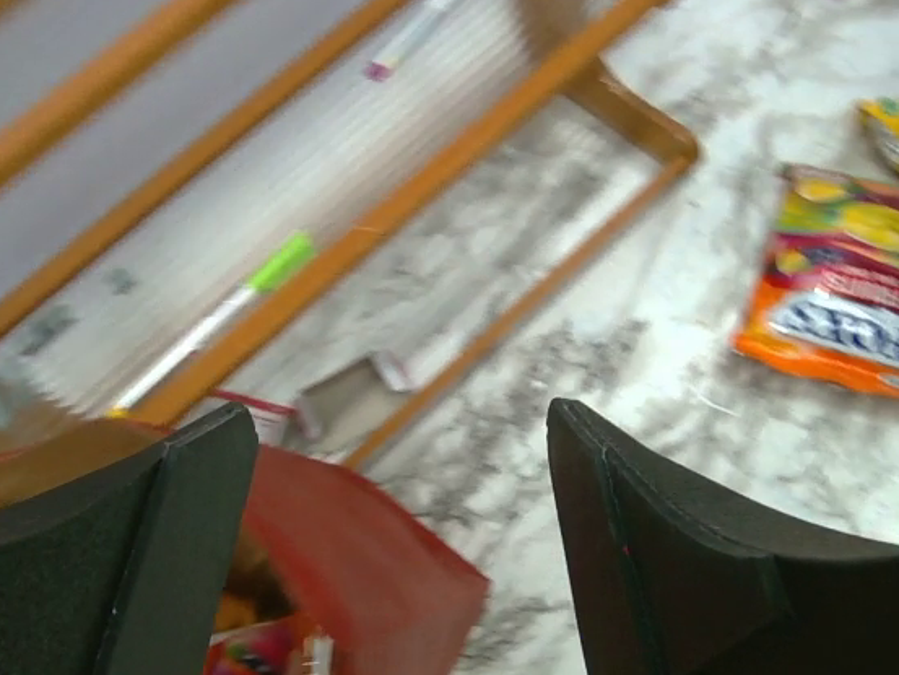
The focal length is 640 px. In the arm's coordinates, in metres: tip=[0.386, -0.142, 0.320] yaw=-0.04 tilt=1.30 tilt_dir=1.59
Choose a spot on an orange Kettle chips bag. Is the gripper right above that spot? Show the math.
Orange Kettle chips bag: at (849, 298)
Where the gripper would land: (510, 544)
Error right in the picture ≈ 0.229 m
Error up in the picture ≈ 0.140 m
Picture right, in the arm's axes = (cos(yaw), sin(yaw)) = (cos(-0.04), sin(-0.04)) = (0.999, -0.040)
Picture up, in the arm's axes = (-sin(yaw), cos(yaw)) = (0.040, 0.999)
Move = error right × picture right + error up × picture up = 0.229 × (0.999, -0.040) + 0.140 × (0.040, 0.999) = (0.234, 0.131) m
Goal = tip + move = (0.386, -0.142) + (0.234, 0.131) = (0.620, -0.011) m
Length of the move = √(0.234² + 0.131²) = 0.268 m
Lined up (within 0.02 m)? 0.268 ≥ 0.02, so no
